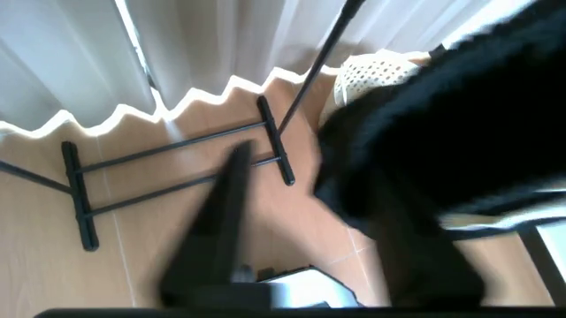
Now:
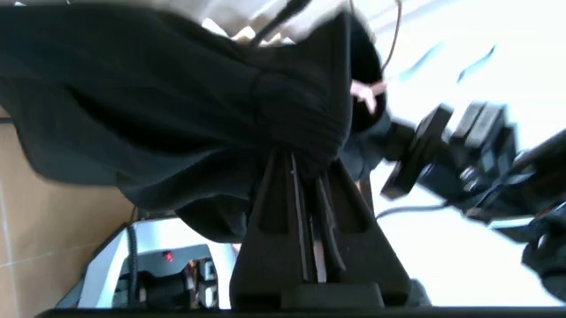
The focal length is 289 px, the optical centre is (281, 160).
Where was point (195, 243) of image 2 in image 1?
[312, 303]
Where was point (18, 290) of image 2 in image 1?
out of view
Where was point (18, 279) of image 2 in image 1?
out of view
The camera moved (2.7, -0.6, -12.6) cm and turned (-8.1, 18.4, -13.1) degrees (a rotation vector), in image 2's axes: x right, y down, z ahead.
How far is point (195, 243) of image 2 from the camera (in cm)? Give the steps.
Same point in image 1: (312, 303)
Lens distortion: small
Without the rotation = (312, 303) rotated by (8.1, -18.4, 13.1) degrees = (191, 252)
Disparity in y = 252 - 243 = 9 px, too small to triangulate
Depth by eye ≈ 103.7 cm
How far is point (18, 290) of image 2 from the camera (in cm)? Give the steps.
Same point in image 1: out of view, so can't triangulate
Depth by eye ≈ 97.1 cm
